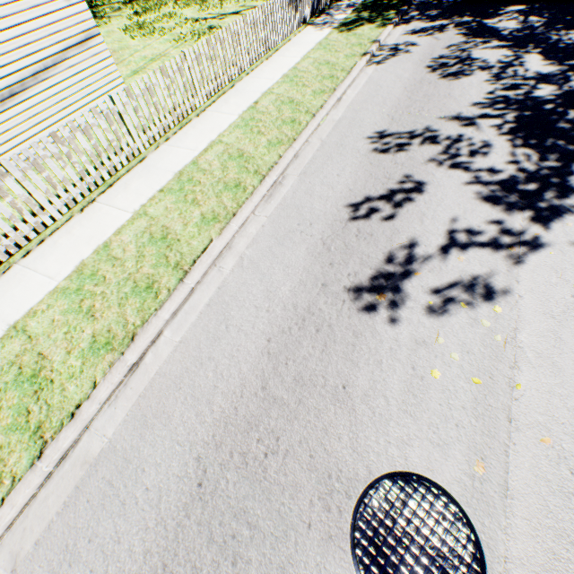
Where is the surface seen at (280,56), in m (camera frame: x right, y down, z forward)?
(-0.23, -7.77, 9.70)

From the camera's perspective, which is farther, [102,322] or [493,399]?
[102,322]

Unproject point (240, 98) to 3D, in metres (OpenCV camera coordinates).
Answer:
(-1.31, -5.34, 8.12)

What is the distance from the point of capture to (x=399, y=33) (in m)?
10.3

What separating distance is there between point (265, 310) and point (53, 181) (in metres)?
4.93

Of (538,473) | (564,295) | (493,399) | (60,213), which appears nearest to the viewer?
(538,473)

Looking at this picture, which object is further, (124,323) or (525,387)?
(124,323)

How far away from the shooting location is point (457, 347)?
3596 millimetres

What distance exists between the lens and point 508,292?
397 centimetres

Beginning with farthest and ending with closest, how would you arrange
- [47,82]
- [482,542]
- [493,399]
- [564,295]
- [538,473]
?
[47,82], [564,295], [493,399], [538,473], [482,542]

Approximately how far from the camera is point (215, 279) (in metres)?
4.59

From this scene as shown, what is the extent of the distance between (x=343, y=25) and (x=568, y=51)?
7291 millimetres

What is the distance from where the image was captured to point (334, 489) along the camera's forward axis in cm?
289

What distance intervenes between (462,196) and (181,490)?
19.9ft

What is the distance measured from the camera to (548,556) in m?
2.48

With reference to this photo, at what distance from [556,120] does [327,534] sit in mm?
8825

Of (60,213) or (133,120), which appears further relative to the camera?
(133,120)

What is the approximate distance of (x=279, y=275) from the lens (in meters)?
4.51

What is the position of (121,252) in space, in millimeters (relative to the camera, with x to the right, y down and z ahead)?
(-2867, -598, 4973)

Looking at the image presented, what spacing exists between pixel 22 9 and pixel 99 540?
10306mm

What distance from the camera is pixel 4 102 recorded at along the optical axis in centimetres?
665

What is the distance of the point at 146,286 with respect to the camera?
14.7ft

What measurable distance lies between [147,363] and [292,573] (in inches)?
110
